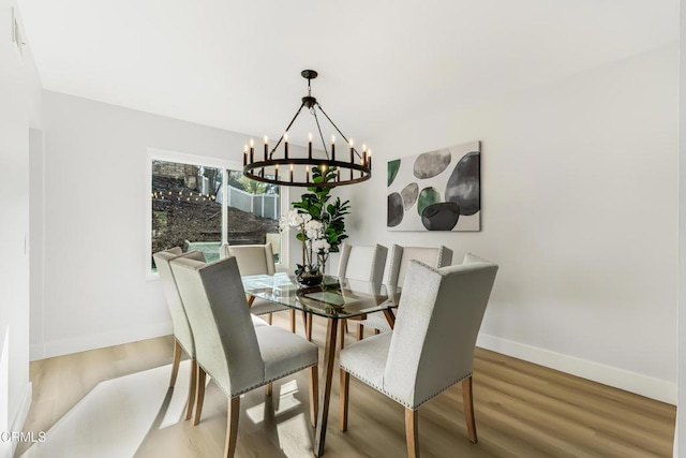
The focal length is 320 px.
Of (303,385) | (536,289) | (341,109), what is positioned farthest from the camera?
(341,109)

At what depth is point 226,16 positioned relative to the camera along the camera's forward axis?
6.27 ft

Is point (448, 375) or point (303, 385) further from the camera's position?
point (303, 385)

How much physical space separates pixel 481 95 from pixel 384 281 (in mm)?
2042

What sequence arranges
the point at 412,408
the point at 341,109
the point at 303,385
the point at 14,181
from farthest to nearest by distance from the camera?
the point at 341,109 > the point at 303,385 > the point at 14,181 > the point at 412,408

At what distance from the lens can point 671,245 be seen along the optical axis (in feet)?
7.17

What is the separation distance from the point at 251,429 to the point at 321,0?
2.49 m

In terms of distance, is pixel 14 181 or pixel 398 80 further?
pixel 398 80

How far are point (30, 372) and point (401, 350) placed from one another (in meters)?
3.06

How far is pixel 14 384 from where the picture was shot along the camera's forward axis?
1753 mm

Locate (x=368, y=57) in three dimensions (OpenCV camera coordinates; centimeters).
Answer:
(19, -128, 236)

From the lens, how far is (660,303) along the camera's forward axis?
2.23 metres

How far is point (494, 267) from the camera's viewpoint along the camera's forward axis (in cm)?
159

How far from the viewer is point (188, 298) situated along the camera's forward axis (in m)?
1.64

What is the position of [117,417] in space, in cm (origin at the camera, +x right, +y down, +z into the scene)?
(-138, 116, 194)

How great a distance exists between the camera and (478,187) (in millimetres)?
3176

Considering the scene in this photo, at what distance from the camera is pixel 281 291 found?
2342mm

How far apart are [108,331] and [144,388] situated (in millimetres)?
1280

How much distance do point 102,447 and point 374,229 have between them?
3336mm

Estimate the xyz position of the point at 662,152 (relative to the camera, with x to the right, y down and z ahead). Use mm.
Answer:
(2240, -533, 2213)

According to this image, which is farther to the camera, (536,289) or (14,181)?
(536,289)

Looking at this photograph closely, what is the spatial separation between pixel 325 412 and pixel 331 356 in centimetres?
28

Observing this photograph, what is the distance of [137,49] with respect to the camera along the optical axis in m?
2.25
